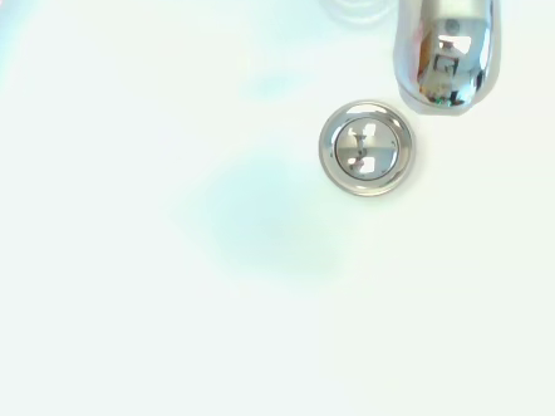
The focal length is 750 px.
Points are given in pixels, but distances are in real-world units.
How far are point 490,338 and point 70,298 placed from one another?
27.7 cm

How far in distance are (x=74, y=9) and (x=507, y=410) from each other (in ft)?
1.28

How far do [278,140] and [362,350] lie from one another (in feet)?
0.49

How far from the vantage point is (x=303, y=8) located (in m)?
0.52

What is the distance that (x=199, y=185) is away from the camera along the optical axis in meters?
0.51

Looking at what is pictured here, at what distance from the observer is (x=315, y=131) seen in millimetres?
509

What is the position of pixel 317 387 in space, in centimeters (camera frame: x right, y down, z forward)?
(2.6, 11.7, 49.4)

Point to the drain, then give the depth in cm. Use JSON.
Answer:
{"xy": [367, 150], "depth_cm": 50.1}

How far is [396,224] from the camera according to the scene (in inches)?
19.75

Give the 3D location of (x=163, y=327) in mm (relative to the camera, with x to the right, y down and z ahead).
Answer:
(-76, 80, 500)

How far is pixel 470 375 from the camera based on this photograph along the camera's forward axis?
0.49 metres

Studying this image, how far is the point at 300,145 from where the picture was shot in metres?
0.51

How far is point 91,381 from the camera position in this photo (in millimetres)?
497

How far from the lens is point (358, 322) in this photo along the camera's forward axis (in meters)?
0.50

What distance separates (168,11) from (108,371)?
24.6cm
